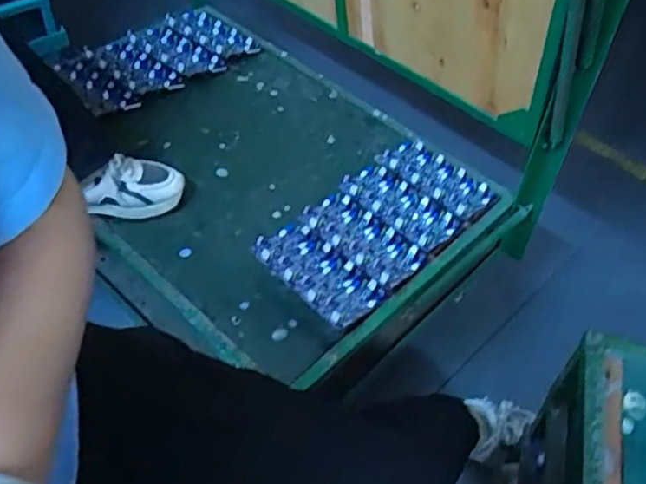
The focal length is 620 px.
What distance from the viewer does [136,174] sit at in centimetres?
102.1

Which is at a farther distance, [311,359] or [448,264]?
[448,264]

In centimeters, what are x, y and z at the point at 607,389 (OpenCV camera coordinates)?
(28.3, 14.6, 60.1)

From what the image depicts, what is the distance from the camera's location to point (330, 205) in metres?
1.042

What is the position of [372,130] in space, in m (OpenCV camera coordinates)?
(0.101, -0.226, 1.246)

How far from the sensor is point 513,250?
117.4 cm

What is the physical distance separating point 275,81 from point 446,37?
449mm

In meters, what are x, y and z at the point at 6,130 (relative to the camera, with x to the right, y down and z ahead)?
(-0.132, -0.047, 0.271)

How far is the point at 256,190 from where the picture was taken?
1090mm

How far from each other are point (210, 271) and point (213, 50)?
1.919 feet

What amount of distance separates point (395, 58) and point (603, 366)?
0.693 meters

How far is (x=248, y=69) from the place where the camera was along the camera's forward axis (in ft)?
4.472

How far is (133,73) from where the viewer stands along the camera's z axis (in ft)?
4.227

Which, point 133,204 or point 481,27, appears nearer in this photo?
point 481,27

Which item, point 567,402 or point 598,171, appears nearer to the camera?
point 567,402

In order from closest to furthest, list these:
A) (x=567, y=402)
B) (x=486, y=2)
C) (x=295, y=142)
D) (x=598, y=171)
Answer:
(x=567, y=402) < (x=486, y=2) < (x=295, y=142) < (x=598, y=171)

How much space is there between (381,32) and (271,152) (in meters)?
0.295

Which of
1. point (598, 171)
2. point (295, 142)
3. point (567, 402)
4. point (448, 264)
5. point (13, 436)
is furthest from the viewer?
point (598, 171)

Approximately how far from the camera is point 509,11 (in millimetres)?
860

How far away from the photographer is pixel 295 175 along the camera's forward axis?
44.73 inches

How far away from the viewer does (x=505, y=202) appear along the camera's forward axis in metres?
1.092

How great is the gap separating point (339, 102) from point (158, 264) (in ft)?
1.709

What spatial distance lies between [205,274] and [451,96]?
512mm
